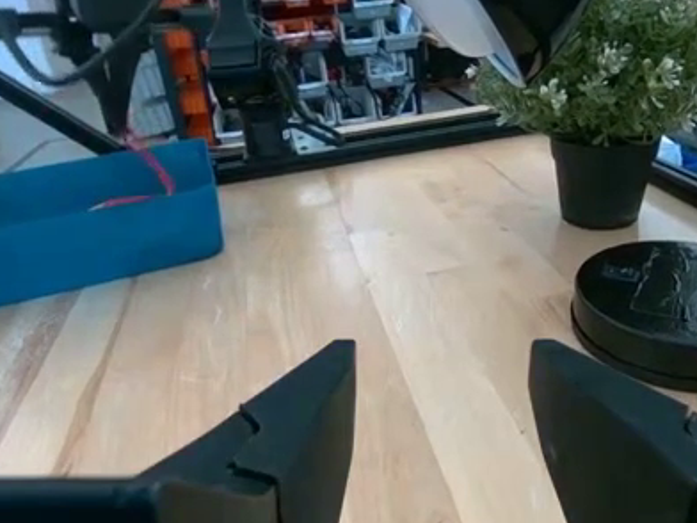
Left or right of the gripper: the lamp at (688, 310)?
Right

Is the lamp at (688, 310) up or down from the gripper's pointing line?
Down

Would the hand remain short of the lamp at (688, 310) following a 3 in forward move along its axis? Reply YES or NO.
YES

